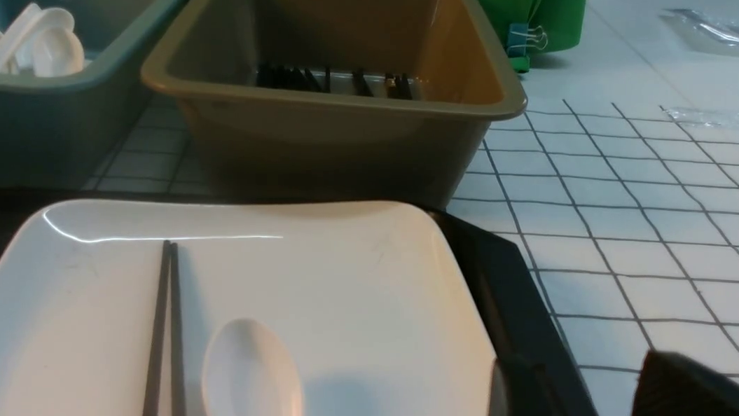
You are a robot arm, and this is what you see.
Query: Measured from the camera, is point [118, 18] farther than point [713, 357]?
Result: Yes.
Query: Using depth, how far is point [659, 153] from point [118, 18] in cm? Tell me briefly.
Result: Roughly 50 centimetres in a straight line.
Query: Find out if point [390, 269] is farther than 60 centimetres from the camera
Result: No.
